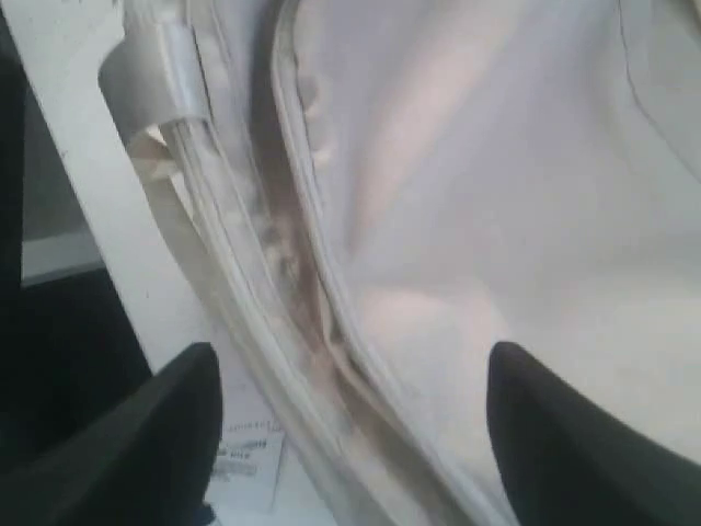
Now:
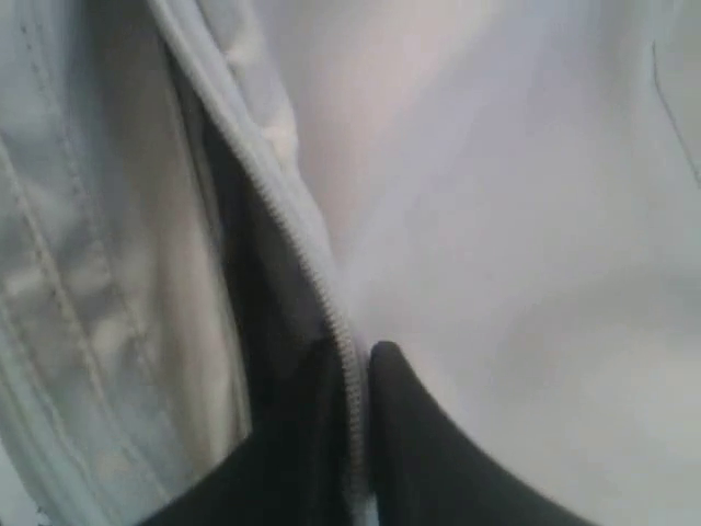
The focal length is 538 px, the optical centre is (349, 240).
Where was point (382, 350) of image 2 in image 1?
on the gripper
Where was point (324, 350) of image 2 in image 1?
on the gripper
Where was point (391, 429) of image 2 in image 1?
on the gripper
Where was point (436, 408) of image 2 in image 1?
on the gripper
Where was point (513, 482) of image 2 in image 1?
on the gripper
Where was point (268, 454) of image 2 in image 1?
on the gripper
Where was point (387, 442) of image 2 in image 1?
on the gripper
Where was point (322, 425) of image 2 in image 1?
on the gripper
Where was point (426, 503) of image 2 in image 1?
on the gripper
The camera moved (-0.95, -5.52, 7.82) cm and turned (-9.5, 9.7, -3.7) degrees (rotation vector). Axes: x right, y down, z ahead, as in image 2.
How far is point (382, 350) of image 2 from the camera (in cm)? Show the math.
Same point in image 1: it moves with the camera, so can't triangulate
Depth by eye: about 11.1 cm
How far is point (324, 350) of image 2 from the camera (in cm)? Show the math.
Same point in image 1: it moves with the camera, so can't triangulate
Depth by eye: about 10.8 cm
